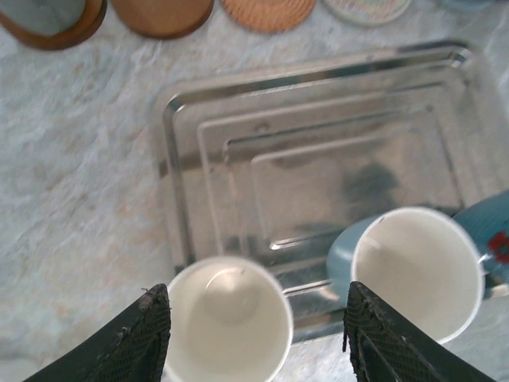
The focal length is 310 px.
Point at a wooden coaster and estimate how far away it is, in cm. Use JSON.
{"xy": [160, 19], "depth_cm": 31.5}
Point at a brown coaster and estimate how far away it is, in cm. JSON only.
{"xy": [266, 16], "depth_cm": 32.6}
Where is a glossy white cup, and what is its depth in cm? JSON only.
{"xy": [232, 321], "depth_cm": 27.8}
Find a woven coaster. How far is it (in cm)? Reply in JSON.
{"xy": [367, 17], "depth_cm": 32.9}
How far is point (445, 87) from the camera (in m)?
0.326
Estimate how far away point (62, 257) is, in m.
0.284
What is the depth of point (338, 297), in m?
0.284
